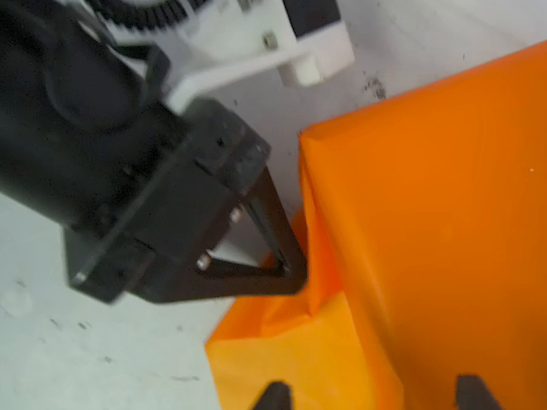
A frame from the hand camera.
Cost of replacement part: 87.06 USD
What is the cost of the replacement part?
87.06 USD
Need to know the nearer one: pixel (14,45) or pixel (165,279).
Pixel (14,45).
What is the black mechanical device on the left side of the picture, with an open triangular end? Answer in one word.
Gripper
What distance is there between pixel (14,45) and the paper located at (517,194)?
17.1 cm.
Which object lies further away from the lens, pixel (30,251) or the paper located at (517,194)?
Pixel (30,251).
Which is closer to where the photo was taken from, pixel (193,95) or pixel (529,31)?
Pixel (193,95).
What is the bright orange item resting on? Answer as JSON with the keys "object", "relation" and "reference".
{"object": "orange item", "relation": "on", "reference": "white surface"}
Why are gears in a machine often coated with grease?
Grease reduces friction and wear between the gear teeth.
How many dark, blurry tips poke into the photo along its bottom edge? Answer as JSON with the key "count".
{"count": 2}
